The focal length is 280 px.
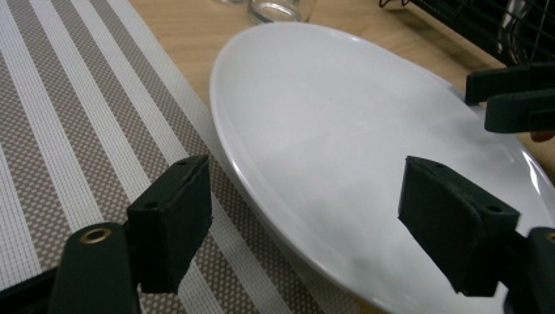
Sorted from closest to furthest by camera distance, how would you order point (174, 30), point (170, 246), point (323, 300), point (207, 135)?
point (170, 246) < point (323, 300) < point (207, 135) < point (174, 30)

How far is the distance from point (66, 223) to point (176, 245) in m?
0.071

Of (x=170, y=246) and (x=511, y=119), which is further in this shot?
(x=511, y=119)

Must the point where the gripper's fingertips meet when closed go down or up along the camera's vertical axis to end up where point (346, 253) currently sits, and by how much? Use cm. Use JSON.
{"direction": "down", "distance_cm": 3.0}

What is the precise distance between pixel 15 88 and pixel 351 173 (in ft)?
0.592

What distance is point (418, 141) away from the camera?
201 mm

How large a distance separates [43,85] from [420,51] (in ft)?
1.167

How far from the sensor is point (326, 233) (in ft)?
0.379

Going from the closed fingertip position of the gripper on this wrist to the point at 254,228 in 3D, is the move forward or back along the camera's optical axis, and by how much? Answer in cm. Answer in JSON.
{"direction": "forward", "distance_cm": 2.0}

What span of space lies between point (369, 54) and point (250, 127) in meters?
0.137

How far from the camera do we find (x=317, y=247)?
83 millimetres

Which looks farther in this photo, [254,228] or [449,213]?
[254,228]

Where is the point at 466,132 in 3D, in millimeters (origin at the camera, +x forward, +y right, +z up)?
(212, 142, 19)

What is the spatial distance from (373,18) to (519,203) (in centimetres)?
27.2

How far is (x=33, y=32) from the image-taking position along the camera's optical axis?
0.168 meters

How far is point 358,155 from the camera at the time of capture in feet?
0.574

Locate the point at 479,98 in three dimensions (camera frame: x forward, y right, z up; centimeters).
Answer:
(22.4, 16.1, 4.7)

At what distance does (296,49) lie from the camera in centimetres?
19.8

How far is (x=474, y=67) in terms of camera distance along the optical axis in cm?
35.1

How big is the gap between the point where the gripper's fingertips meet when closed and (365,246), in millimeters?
41

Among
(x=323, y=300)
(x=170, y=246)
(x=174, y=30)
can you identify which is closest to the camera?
(x=170, y=246)

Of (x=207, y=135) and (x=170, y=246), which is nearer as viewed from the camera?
(x=170, y=246)

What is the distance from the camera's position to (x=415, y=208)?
0.089 meters

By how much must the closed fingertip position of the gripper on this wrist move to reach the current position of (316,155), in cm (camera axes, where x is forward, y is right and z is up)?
(5.0, 1.2, 0.8)

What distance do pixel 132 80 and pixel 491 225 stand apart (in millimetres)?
180

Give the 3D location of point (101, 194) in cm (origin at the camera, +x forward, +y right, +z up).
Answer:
(12.1, -7.5, -1.6)

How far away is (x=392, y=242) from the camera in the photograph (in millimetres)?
127
